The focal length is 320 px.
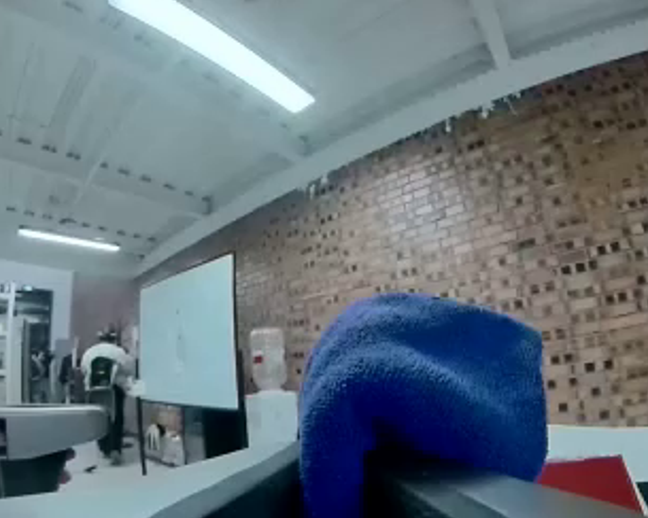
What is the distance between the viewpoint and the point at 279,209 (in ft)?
10.823

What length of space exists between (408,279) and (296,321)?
112.3 centimetres

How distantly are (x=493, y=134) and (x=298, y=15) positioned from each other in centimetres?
158.0

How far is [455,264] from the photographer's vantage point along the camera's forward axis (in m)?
2.037

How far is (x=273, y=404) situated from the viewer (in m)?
2.368

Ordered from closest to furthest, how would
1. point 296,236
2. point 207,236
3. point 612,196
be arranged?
1. point 612,196
2. point 296,236
3. point 207,236

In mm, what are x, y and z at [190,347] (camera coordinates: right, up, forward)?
(-990, -642, 2220)

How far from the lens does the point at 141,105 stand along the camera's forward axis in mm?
2563

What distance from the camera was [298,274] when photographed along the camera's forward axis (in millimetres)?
2926

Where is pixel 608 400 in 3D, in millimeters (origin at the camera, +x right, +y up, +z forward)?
(1540, -740, 1292)

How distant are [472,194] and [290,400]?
2.076m

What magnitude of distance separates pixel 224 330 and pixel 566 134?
2.586 metres

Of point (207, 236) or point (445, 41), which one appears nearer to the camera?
point (445, 41)

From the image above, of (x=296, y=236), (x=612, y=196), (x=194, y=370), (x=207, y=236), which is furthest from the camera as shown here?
(x=207, y=236)

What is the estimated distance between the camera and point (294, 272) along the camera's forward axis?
2963 millimetres

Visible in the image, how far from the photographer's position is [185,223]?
4809mm

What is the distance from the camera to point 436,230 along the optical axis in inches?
85.69

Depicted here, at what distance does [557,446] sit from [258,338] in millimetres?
2220

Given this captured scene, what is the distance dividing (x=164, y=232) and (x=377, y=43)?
439.8cm

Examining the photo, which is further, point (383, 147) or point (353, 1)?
point (383, 147)

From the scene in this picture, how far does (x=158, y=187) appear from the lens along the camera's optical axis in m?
3.865

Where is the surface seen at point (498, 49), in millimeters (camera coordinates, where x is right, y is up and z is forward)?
(1279, 1574, 2003)

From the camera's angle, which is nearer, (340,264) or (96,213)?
(340,264)
